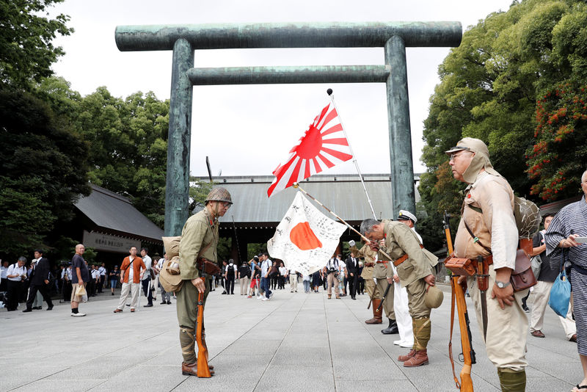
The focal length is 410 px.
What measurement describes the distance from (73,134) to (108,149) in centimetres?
1282

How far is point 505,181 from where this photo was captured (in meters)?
2.61

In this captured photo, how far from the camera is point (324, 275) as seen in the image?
2381cm

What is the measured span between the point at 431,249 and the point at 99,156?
24.7m

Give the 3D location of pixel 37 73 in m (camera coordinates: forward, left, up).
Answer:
(16.03, 10.07, 4.81)

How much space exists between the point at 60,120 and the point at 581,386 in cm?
1962

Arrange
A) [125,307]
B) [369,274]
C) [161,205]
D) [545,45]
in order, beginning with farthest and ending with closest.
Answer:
1. [161,205]
2. [545,45]
3. [125,307]
4. [369,274]

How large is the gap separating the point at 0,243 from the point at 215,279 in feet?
51.8

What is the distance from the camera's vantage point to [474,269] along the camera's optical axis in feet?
8.93

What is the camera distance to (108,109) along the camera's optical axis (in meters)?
28.7

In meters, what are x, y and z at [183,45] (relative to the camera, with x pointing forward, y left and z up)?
(7.50, 2.02, 2.77)

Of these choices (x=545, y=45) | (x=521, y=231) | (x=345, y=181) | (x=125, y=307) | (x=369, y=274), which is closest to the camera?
(x=521, y=231)

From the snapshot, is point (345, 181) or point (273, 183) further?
point (345, 181)

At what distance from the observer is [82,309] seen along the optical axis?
11.7 metres

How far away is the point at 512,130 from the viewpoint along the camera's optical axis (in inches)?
729

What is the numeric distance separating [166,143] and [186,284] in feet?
85.9

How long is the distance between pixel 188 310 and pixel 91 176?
26.0 meters

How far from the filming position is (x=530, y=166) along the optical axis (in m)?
16.1

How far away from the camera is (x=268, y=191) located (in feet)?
23.9

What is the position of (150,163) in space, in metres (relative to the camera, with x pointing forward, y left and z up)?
(30.28, 10.67, 2.43)

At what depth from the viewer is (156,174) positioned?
29.0m

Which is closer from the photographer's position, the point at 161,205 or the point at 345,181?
the point at 161,205

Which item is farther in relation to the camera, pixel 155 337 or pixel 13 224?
pixel 13 224
